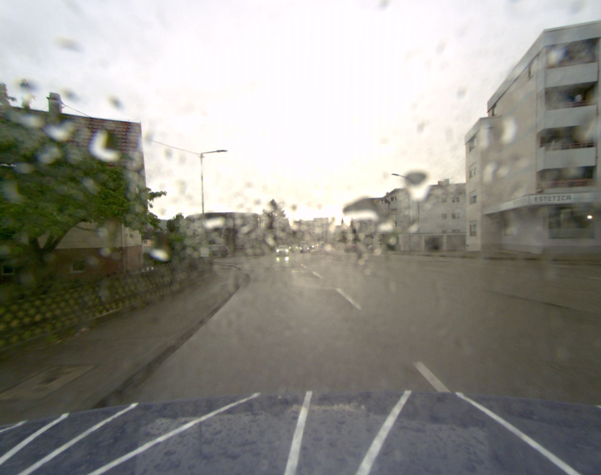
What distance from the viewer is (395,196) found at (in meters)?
64.8

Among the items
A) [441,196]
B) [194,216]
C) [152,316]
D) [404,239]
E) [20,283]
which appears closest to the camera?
[152,316]

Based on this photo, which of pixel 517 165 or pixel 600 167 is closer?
pixel 600 167

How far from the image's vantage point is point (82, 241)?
45.6ft

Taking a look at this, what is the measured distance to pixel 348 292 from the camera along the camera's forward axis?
9.08 metres

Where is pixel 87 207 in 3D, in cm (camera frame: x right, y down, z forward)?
(-590, -83, 834)

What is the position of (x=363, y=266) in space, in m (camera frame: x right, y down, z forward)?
(3.92, 1.81, 17.88)

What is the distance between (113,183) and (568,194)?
80.5 ft

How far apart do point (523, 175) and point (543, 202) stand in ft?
18.3

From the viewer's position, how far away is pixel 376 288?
9.74m

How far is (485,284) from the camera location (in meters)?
9.63

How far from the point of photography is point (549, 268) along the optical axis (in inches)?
528

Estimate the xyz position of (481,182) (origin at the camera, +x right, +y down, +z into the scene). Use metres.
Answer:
(17.14, -5.08, 27.04)

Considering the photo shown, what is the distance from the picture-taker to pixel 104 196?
8.75 meters

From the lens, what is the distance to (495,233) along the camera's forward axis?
1051 inches

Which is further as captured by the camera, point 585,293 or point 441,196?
point 441,196

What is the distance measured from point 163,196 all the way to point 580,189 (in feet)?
82.4

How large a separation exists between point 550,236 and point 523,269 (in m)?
9.94

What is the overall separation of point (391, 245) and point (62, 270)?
40.4 m

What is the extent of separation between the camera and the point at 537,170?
20544 millimetres

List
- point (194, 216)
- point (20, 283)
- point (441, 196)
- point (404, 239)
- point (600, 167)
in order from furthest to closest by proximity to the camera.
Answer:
point (194, 216) → point (441, 196) → point (404, 239) → point (600, 167) → point (20, 283)

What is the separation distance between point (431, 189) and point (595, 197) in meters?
31.2

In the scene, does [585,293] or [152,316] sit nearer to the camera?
[152,316]
